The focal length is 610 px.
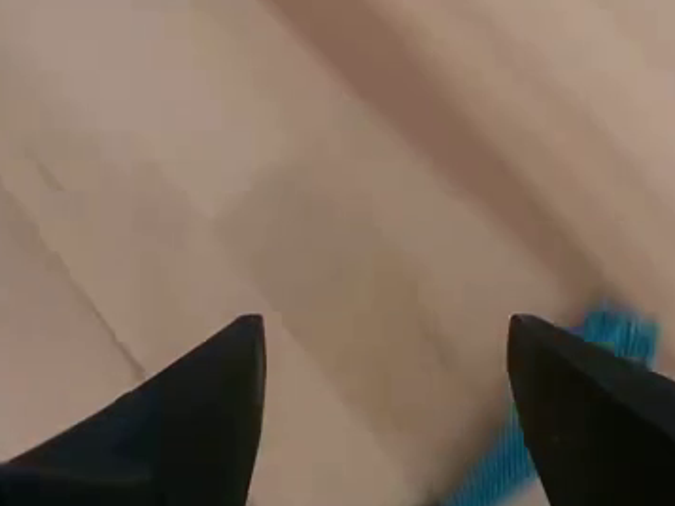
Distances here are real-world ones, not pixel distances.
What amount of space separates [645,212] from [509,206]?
44 mm

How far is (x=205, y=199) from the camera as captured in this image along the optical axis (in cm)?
20.5

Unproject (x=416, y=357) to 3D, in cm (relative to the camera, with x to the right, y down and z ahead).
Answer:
(2.6, 3.4, 19.9)

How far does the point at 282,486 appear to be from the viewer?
199 millimetres

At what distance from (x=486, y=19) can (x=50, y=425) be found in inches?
7.86

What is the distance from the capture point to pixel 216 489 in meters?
0.076

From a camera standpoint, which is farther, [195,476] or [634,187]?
[634,187]

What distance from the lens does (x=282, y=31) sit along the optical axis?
207 mm

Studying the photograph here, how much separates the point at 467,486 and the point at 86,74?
18.8cm

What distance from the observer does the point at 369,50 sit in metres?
0.205

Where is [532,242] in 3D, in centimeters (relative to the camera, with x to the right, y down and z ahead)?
(6.3, -0.3, 19.9)

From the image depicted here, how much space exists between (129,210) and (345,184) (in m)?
0.073

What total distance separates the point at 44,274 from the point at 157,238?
41 millimetres

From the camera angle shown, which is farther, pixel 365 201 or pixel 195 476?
pixel 365 201

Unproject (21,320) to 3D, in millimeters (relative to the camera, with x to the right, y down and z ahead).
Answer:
(-107, 23, 207)

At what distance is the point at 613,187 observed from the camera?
0.198 m

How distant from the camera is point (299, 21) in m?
0.207

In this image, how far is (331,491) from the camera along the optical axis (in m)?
0.198

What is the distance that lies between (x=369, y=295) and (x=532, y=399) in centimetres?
10.6

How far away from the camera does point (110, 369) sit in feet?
0.670
